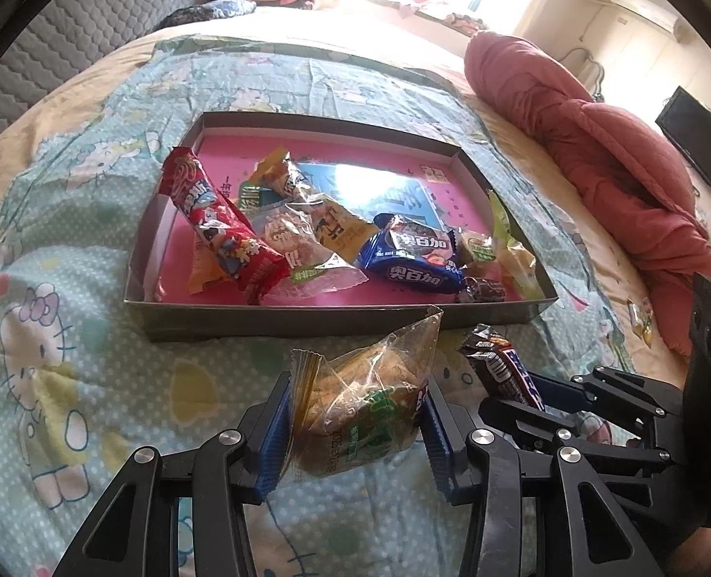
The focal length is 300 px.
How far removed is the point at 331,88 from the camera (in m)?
0.40

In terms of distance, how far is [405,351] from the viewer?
0.10 meters

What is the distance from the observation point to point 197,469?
58 mm

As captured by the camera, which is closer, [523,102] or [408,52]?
[523,102]

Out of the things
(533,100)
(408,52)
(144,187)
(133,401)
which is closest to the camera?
(133,401)

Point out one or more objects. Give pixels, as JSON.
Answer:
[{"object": "crinkly clear snack bag", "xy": [366, 402]}]

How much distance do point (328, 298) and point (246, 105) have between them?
0.987ft

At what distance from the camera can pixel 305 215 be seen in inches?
6.72

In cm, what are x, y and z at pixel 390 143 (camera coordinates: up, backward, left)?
(16.4, -31.0, -3.9)

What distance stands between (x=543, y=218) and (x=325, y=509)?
434 millimetres

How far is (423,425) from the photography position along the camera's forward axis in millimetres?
95

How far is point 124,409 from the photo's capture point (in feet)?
0.35

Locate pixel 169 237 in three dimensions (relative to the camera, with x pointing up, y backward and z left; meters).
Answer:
(0.036, -0.174, 0.125)

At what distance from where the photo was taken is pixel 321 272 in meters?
0.16

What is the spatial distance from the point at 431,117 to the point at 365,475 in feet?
1.67

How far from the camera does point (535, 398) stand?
5.19 inches

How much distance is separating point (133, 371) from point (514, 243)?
27.6 cm

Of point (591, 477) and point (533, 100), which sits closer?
point (591, 477)
